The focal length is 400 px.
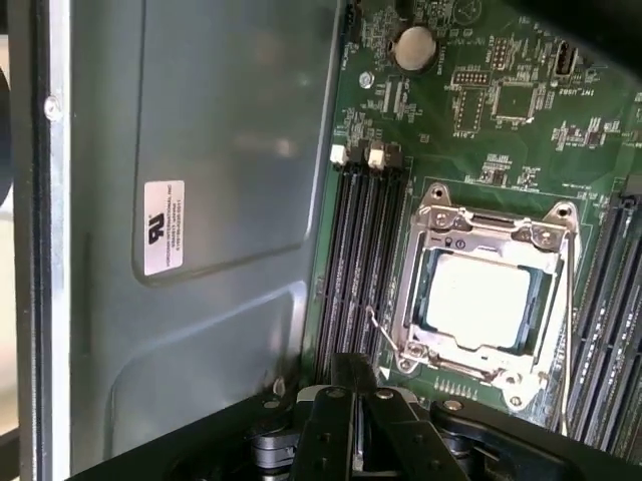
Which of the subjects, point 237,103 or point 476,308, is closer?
point 237,103

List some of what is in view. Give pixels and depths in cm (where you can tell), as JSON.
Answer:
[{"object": "board", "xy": [482, 129], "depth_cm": 18.4}, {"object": "cpu", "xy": [475, 296], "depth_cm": 18.7}, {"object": "thin wire lever", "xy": [382, 330]}]

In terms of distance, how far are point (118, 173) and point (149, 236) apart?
23 millimetres

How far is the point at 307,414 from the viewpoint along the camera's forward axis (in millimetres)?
113

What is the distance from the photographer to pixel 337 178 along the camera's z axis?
21.5cm

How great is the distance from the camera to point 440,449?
8.3 cm

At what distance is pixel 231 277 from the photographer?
0.547 ft

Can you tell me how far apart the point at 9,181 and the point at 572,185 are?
299 mm

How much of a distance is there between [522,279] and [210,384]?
148mm

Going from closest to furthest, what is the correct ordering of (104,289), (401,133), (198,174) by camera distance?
1. (104,289)
2. (198,174)
3. (401,133)

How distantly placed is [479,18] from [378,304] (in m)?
0.146

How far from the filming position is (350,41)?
20.5 centimetres

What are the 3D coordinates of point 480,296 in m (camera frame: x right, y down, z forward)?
(0.075, 0.024, 0.187)

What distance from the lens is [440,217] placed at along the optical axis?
19.2 centimetres

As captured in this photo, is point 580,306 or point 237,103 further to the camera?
point 580,306

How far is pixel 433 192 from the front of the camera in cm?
19.8

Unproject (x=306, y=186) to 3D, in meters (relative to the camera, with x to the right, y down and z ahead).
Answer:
(-0.008, -0.031, 0.209)

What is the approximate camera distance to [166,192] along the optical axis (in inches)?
4.94
